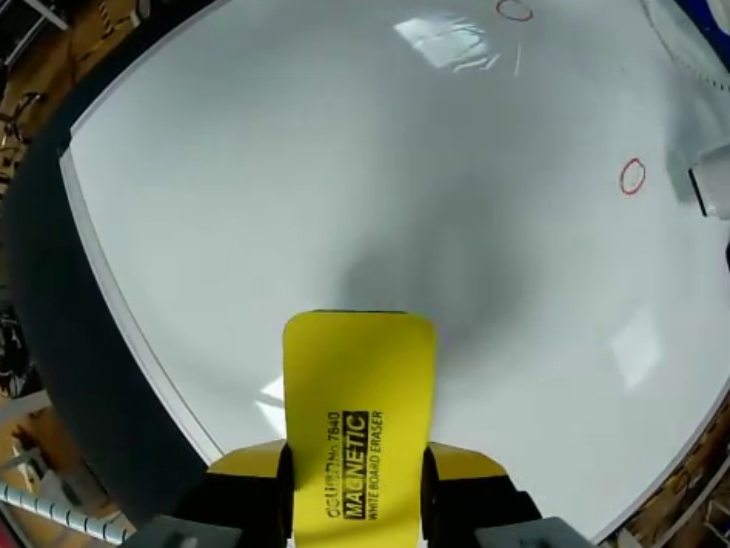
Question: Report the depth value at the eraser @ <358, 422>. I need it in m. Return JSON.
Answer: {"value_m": 0.091}

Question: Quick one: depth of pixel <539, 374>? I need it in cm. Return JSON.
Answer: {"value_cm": 16.9}

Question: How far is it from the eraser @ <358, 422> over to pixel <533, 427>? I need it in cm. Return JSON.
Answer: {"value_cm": 14.2}

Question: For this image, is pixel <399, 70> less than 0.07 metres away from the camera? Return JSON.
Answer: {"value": false}

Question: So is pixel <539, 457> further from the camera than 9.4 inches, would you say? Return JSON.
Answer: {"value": false}

